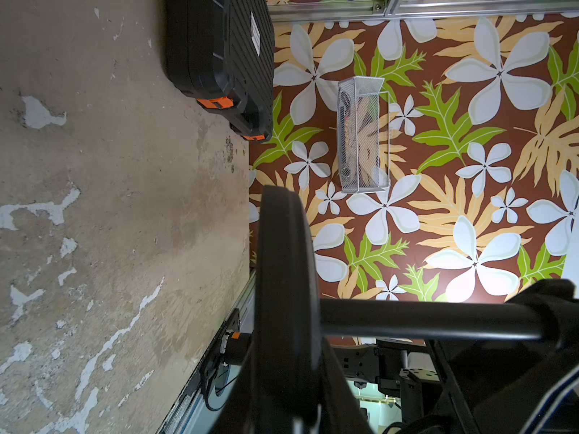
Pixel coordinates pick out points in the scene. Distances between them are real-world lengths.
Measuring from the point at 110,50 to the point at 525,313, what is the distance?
0.370m

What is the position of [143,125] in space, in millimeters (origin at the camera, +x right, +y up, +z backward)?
(-172, 101, -287)

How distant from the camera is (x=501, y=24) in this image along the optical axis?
2.092 feet

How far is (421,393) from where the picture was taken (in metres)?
0.259

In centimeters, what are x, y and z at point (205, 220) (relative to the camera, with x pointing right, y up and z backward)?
(-15.7, -0.6, -45.9)

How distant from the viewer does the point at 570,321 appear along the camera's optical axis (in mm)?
113

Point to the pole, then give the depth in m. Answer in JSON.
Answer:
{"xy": [436, 319], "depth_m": 0.113}

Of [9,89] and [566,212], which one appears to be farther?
[566,212]

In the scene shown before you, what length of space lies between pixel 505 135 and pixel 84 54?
0.910 metres

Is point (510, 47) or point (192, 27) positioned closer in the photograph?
point (192, 27)

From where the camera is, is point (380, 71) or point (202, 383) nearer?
point (202, 383)

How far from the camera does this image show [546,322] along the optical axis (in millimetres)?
116

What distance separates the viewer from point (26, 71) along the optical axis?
17.2 centimetres

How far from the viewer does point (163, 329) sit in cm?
34.7

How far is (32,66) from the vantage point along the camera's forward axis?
17.5cm

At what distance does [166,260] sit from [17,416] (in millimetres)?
184

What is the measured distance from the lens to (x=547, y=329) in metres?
0.116

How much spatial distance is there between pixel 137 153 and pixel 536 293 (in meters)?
0.360
